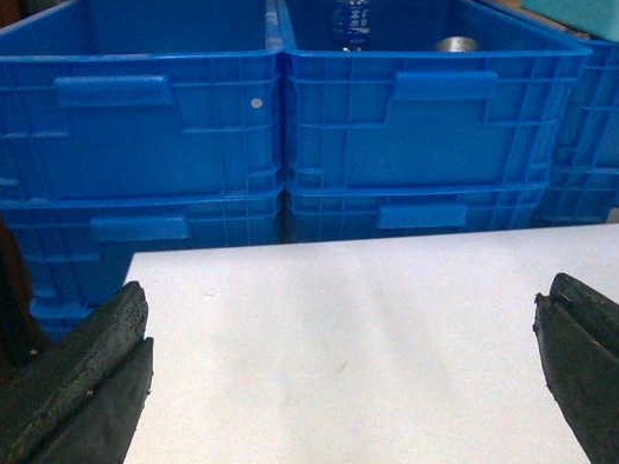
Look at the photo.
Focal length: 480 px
**Question:** Is the gap between the fingertips and the crate at column 108, row 95 smaller than 500mm?
**Answer:** Yep.

